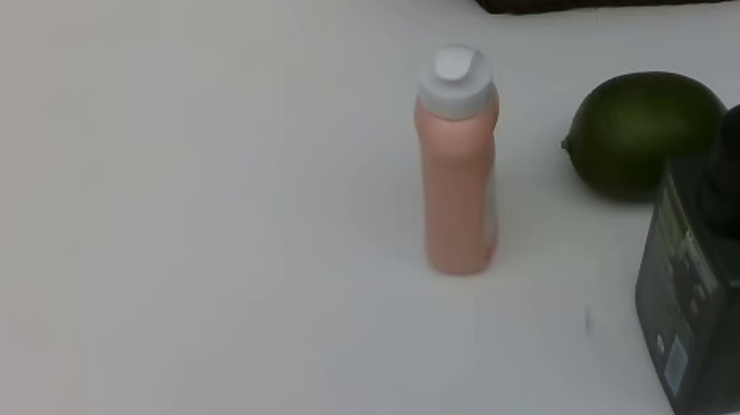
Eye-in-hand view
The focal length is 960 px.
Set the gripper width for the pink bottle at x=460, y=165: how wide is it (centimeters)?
The pink bottle at x=460, y=165 measures 3.0 centimeters across.
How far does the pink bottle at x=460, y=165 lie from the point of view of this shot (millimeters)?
The distance between the lens and the pink bottle at x=460, y=165 is 373 millimeters.
